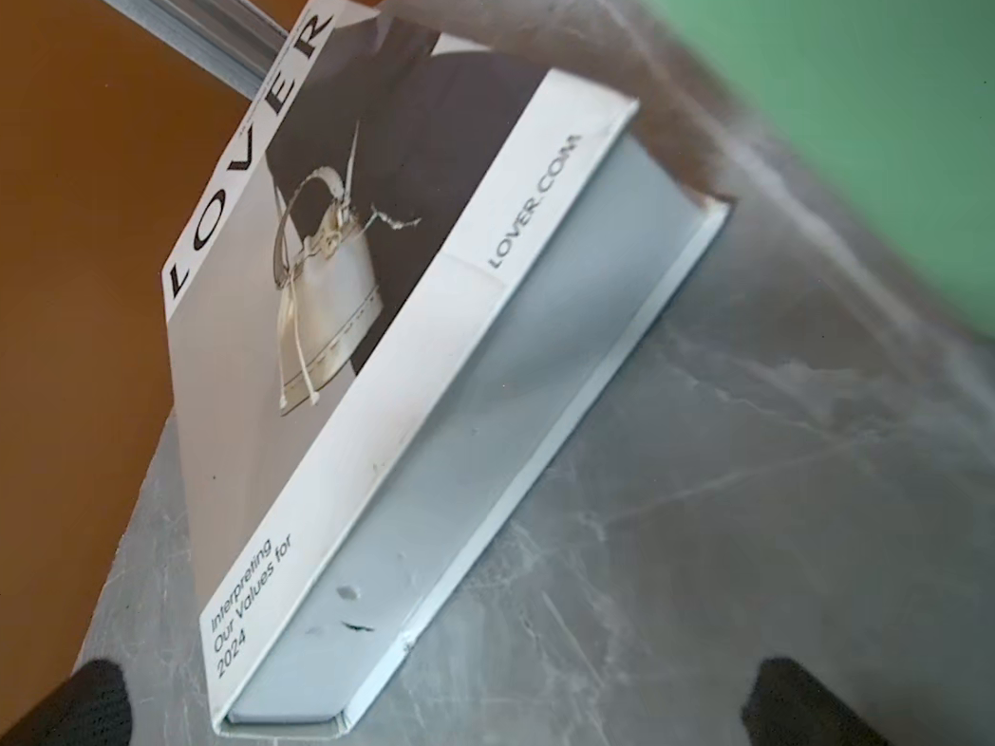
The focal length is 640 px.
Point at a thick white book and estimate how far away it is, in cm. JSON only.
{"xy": [441, 243], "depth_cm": 16.0}
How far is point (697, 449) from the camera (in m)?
0.138
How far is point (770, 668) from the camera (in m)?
0.090
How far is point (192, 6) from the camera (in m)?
0.448
